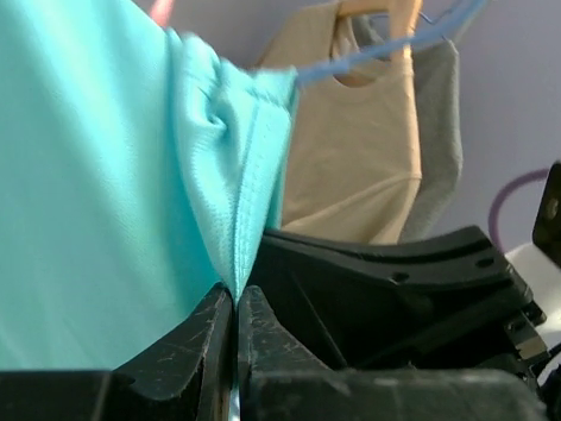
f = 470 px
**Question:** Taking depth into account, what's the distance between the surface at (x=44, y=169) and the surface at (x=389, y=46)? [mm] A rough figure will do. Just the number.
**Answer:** 453

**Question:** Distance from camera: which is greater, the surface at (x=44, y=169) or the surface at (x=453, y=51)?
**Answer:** surface at (x=453, y=51)

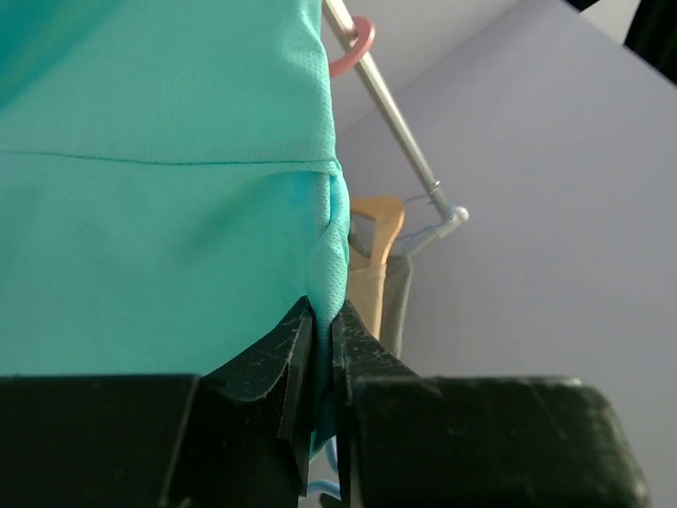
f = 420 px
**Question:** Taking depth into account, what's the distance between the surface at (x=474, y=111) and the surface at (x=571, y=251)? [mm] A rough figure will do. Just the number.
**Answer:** 320

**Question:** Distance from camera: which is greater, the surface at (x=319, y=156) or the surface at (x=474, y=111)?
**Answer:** surface at (x=474, y=111)

